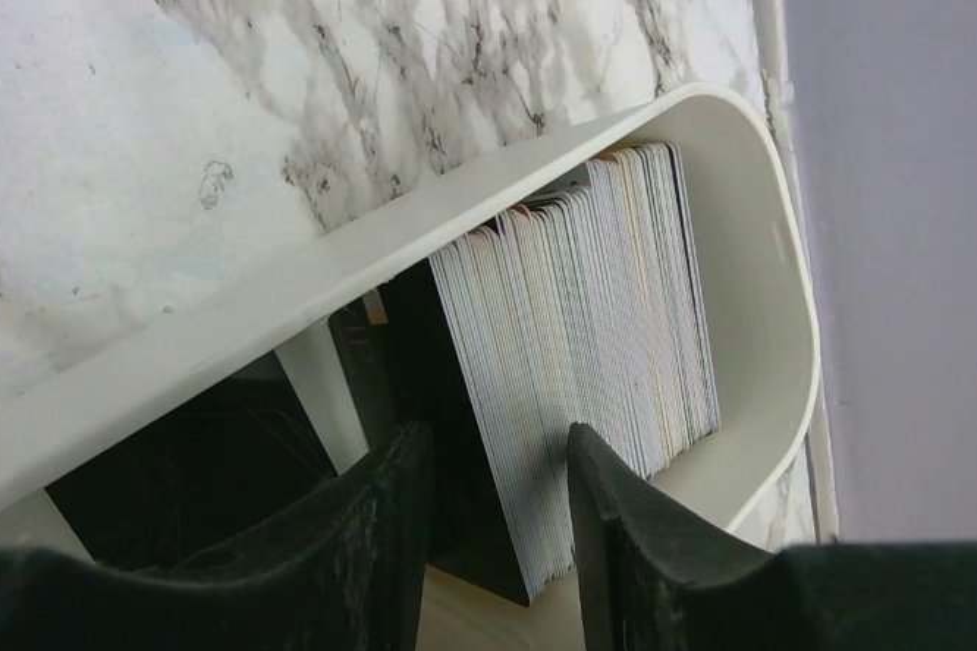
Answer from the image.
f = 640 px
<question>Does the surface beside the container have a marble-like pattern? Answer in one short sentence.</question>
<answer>Yes, it has grey marble-like veining on white.</answer>
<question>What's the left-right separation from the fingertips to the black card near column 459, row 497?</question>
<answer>Left by 0.010 meters</answer>
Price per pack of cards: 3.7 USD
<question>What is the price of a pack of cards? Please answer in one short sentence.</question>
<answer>A pack of cards is priced at 3.7 USD.</answer>
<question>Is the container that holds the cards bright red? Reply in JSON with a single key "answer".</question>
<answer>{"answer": "no"}</answer>
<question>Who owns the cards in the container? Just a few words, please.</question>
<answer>Can't tell from the photo.</answer>
